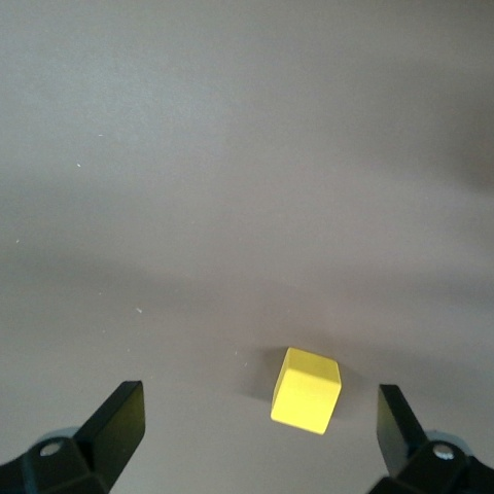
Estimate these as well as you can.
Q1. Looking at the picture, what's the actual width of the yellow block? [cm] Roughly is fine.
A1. Around 5 cm across.

